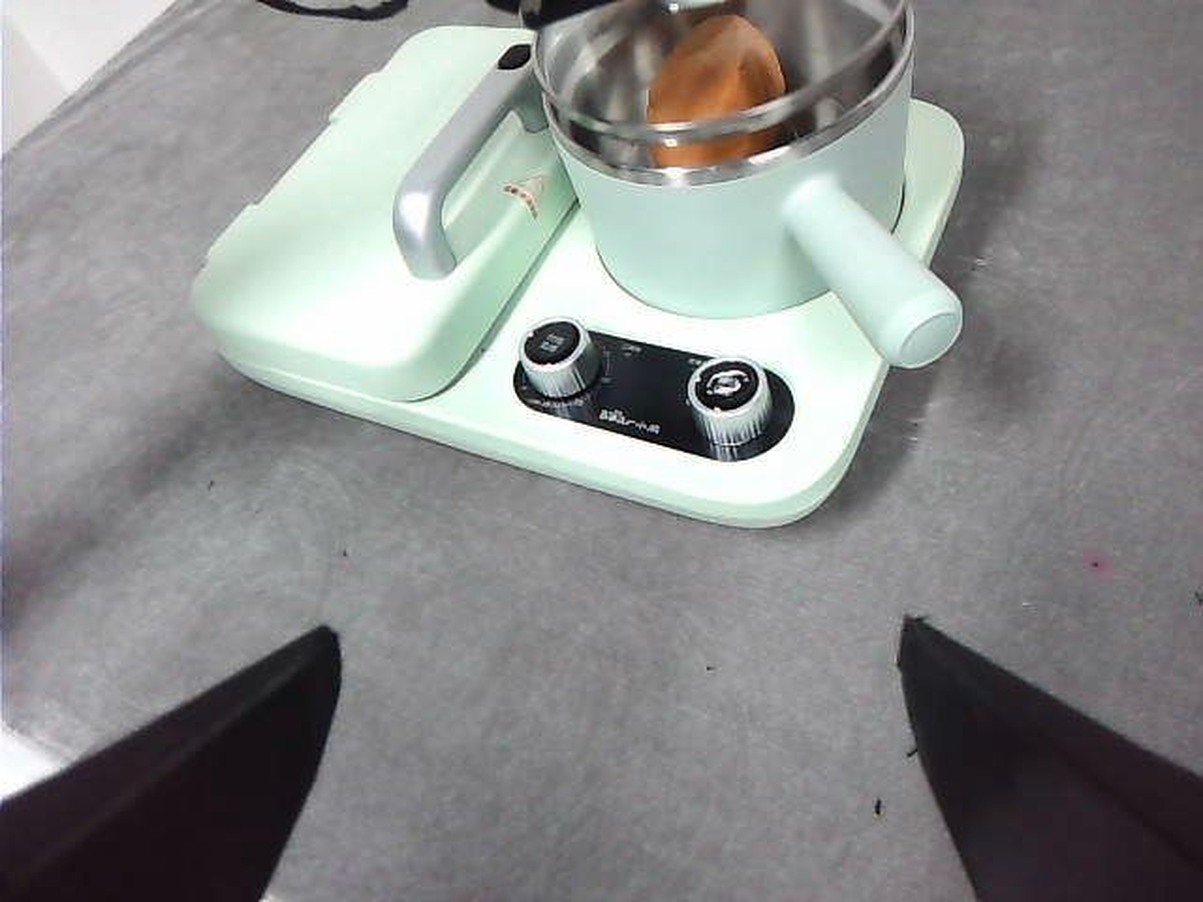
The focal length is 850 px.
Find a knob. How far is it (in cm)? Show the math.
Pixel: (561, 361)
Opposite edges: (542, 323), (577, 393)
Apparent size = √((577 − 542)² + (393 − 323)²) = 78 px
True size ≈ 3.8 cm
Depth = focal length × true size ÷ apparent size = 850 × 3.8 ÷ 78 = 41.4 cm
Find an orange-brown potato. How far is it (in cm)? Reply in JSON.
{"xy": [720, 74], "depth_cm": 35.9}
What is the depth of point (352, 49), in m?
0.741
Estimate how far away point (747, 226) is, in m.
0.343
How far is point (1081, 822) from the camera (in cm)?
8.1
